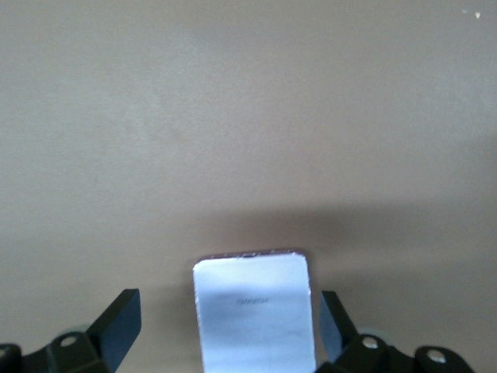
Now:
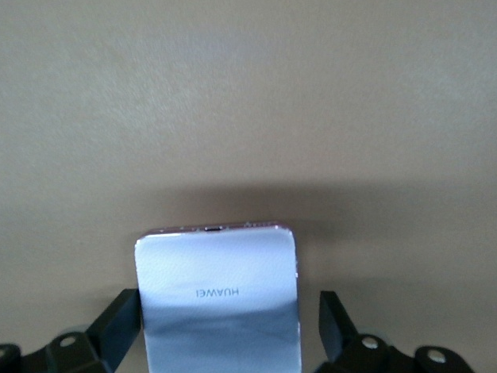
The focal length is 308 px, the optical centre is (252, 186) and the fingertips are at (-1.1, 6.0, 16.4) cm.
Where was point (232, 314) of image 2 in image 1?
[263, 317]
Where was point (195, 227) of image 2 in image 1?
[236, 253]
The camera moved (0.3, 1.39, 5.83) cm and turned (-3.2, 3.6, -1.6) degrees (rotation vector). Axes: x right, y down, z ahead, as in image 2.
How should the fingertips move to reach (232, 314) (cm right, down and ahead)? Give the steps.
Same point in image 1: (263, 317)
Lens distortion: small
Corrected for the turn = (263, 317) rotated by (3.2, -3.6, 1.6) degrees = (240, 297)
Shift in y = 297 − 314 = -17 px
Pixels from centre = 297 − 186 = 111 px
Depth = (focal length × move down − pixels from centre × move ahead) / shift = (308 × 1.39 − 111 × 5.83) / (-17) = (428.12 − 647.13) / (-17) = -219.01 / (-17) = 12.9 cm
Right of the camera = (x − centre x) × depth / focal length = (232 − 252) × 12.9 / 308 = -0.8 cm
Down from the camera = (y − centre y) × depth / focal length = (314 − 186) × 12.9 / 308 = 5.4 cm
Offset = (right, down, depth) − fingertips = (-0.8, 5.4, 12.9) − (-1.1, 6.0, 16.4) = (0.3, -0.6, -3.5) cm
Is that point where the fingertips would close? maybe
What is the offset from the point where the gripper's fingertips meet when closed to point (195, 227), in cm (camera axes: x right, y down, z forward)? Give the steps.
Same point in image 1: (236, 253)
Lens distortion: small
Corrected for the turn = (236, 253) rotated by (3.2, -3.6, 1.6) degrees = (215, 235)
Shift in x = 215 − 195 = 20 px
Pixels from centre = 215 − 252 = -37 px
Depth = (focal length × move right − pixels from centre × move ahead) / shift = (308 × 0.3 − (-37) × 5.83) / 20 = (92.4 − (-215.71)) / 20 = 308.11 / 20 = 15.4 cm
Right of the camera = (x − centre x) × depth / focal length = (195 − 252) × 15.4 / 308 = -2.9 cm
Down from the camera = (y − centre y) × depth / focal length = (227 − 186) × 15.4 / 308 = 2.0 cm
Offset = (right, down, depth) − fingertips = (-2.9, 2.0, 15.4) − (-1.1, 6.0, 16.4) = (-1.8, -4.0, -1.0) cm
Is that point where the fingertips would close? no
